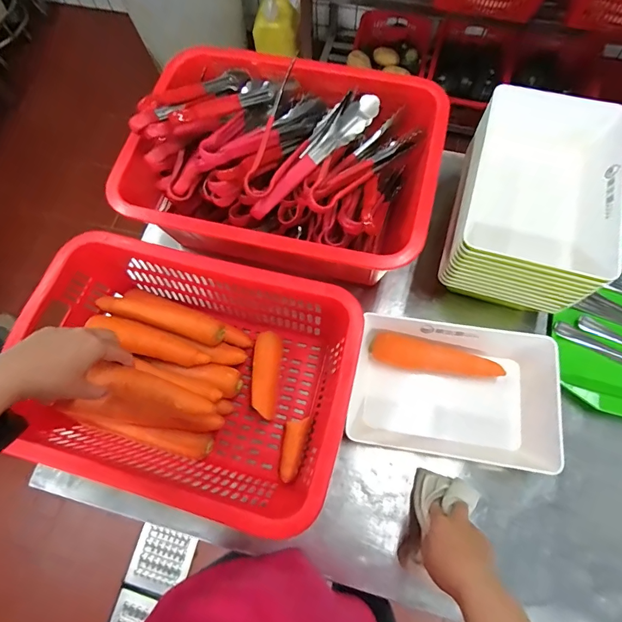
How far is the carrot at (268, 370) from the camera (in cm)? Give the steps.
Edges: (270, 331), (261, 417)
Physical size ≈ 13.9 cm
Size in pixels = sqrt((270 - 261)^2 + (417 - 331)^2) = 86 px
Focal length ≈ 380 px
Depth = focal length * physical size / size in pixels = 380 * 13.9 / 86 = 61.4 cm
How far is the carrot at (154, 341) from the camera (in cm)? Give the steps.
Edges: (86, 321), (209, 362)
Physical size ≈ 19.3 cm
Size in pixels = sqrt((209 - 86)^2 + (362 - 321)^2) = 130 px
Depth = focal length * physical size / size in pixels = 380 * 19.3 / 130 = 56.4 cm
